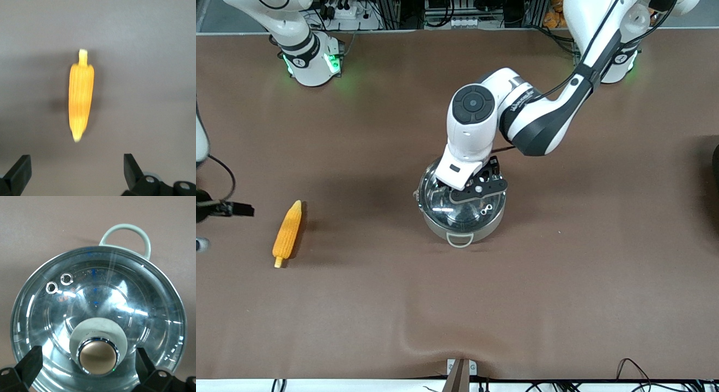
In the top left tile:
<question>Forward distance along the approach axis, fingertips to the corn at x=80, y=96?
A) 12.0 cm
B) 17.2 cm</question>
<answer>B</answer>
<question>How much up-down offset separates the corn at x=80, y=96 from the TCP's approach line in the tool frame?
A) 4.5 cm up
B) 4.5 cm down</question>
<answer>A</answer>
